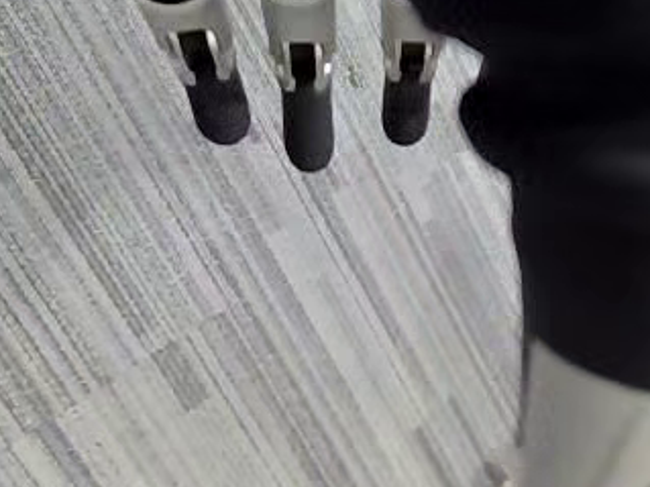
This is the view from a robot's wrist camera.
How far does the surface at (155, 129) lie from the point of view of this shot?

67.8 cm

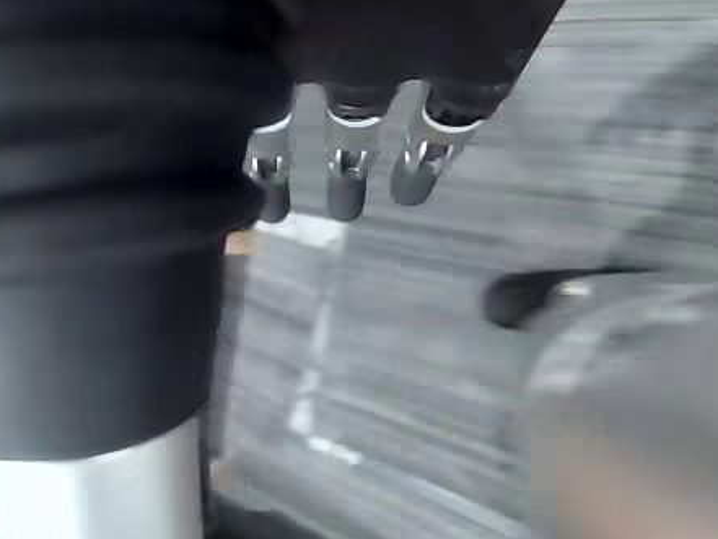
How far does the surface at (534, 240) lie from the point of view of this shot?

60.9 cm

